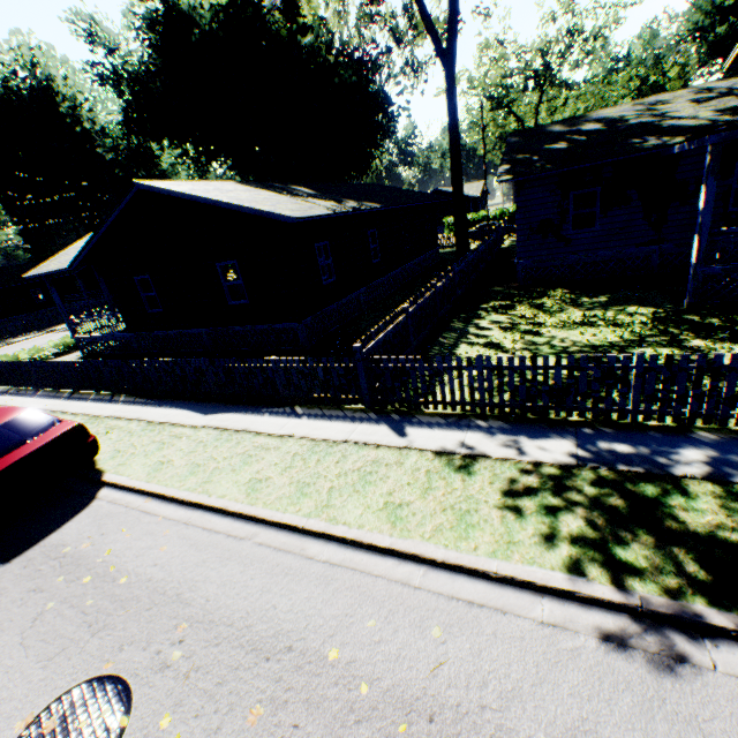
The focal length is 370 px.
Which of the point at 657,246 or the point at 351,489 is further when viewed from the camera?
the point at 657,246

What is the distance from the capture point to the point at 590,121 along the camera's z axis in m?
16.5

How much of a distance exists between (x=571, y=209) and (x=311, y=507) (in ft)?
51.5

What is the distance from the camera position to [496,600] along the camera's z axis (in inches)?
158

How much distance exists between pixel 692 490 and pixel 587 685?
117 inches

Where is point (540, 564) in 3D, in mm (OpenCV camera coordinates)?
(1943, 2218, 4188)

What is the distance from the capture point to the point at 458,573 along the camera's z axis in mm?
4391

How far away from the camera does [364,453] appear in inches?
267

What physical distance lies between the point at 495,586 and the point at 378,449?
3106 millimetres

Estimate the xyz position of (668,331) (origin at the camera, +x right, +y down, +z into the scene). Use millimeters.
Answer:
(7780, -974, 9594)

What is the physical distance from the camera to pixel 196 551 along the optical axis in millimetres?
5453

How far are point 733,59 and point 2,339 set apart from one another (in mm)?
53100

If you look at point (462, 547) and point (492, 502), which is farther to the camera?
point (492, 502)

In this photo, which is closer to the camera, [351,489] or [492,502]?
[492,502]

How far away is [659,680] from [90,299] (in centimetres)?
6102

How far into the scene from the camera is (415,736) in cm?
309

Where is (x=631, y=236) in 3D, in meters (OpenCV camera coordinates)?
(10.42, -5.24, 14.66)

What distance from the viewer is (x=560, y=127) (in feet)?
56.3

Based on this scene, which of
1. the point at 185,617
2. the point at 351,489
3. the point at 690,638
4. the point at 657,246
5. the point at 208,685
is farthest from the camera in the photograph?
the point at 657,246

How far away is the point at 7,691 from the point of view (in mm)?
4035

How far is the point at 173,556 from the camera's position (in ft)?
17.9

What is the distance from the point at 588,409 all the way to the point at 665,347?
4038 mm

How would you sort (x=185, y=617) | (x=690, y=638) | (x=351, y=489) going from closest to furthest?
(x=690, y=638), (x=185, y=617), (x=351, y=489)
